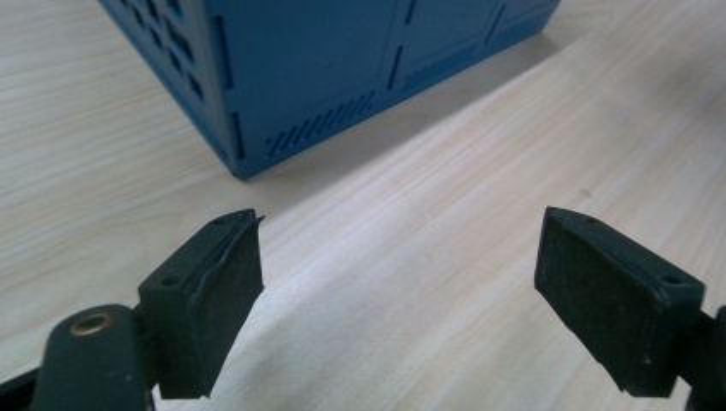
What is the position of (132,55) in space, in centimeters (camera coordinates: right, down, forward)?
(-12.2, -7.9, 19.4)

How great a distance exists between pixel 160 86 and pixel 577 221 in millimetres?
193

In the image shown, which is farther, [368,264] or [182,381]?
[368,264]

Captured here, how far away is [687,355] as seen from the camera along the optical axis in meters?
0.063

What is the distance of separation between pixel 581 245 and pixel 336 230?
0.326ft

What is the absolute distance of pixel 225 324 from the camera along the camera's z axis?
75 millimetres

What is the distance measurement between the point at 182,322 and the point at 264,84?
94 millimetres

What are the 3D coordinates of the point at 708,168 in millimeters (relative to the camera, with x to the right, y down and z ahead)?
(210, -23, 225)

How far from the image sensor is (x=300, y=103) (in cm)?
15.3

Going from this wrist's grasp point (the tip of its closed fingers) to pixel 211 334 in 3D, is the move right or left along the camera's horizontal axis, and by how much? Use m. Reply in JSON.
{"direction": "left", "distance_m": 0.038}

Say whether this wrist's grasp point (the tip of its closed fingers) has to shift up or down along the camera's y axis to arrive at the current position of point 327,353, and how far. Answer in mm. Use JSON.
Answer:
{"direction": "down", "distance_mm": 46}

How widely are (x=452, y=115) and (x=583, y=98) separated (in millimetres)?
99

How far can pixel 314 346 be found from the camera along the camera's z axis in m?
0.133

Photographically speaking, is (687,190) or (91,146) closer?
(91,146)

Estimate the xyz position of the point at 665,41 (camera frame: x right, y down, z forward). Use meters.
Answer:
(0.248, -0.135, 0.303)

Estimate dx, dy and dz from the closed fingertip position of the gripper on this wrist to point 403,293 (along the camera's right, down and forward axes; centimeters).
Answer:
(0.6, 2.8, 3.6)

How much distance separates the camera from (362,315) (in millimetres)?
142

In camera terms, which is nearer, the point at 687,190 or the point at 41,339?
the point at 41,339

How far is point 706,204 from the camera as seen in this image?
0.208 metres

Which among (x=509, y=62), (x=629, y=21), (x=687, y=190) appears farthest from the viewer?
(x=629, y=21)

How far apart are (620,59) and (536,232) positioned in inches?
7.59

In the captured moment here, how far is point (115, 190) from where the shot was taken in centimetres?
15.2

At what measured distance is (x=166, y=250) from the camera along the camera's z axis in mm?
143

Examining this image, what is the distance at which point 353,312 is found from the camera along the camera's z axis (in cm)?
14.2

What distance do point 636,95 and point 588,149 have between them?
82mm

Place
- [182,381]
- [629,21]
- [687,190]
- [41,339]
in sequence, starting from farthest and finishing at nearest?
[629,21] > [687,190] > [41,339] > [182,381]

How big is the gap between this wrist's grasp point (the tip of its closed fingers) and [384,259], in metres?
0.045
